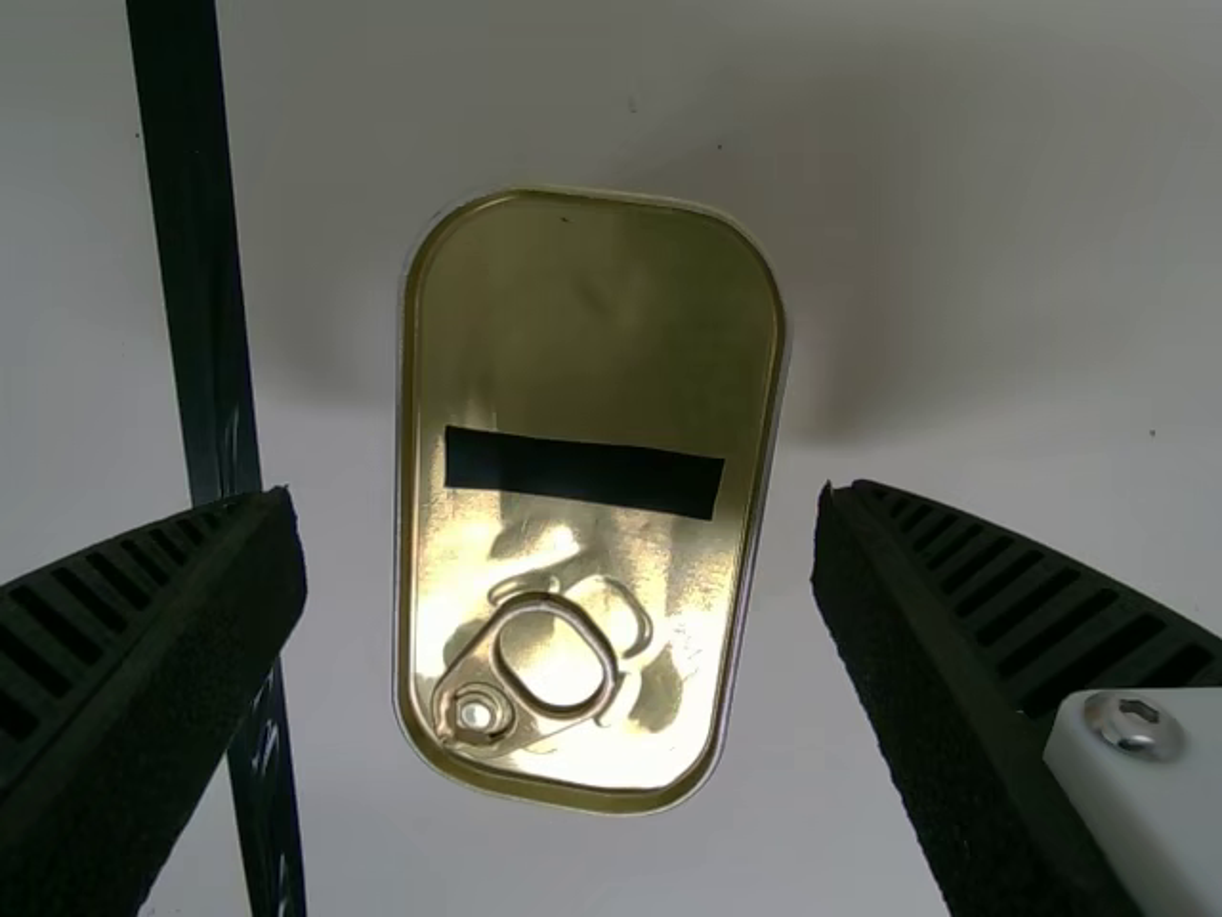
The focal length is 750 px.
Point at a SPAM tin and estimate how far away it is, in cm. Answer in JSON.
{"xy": [589, 342], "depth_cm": 11.2}
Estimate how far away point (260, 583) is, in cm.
10.3
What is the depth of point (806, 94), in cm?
14.1
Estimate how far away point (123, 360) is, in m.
0.17
